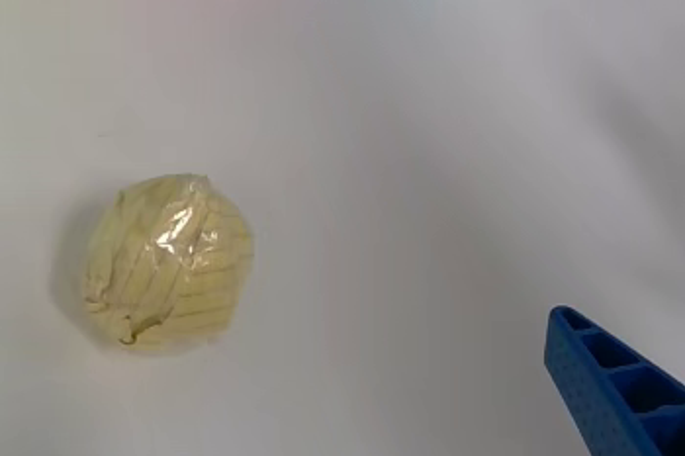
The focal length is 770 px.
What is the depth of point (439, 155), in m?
0.471
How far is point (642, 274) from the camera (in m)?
0.509
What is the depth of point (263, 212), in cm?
37.9
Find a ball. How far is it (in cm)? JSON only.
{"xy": [165, 263], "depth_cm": 27.5}
